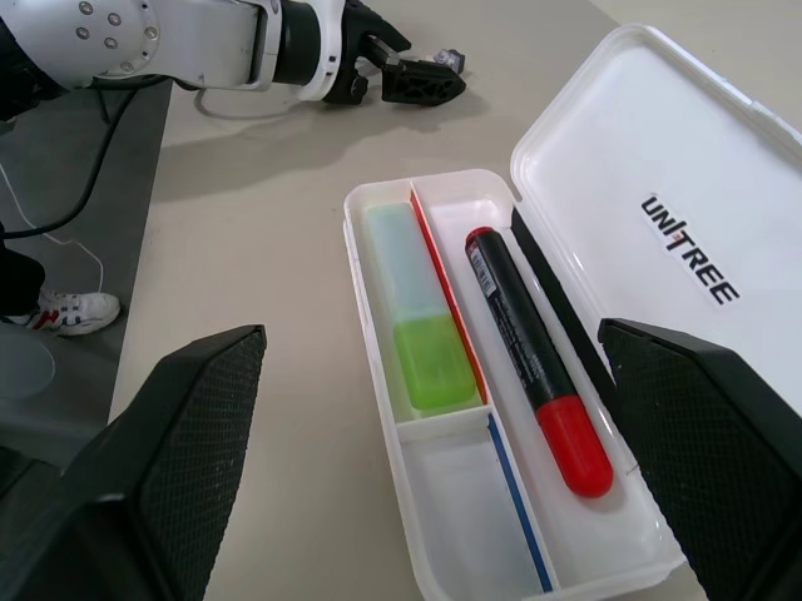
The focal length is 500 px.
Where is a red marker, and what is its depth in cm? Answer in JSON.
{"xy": [535, 356], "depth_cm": 19.9}
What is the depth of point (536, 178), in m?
0.26
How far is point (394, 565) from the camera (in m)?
0.17
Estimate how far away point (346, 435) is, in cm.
20.1
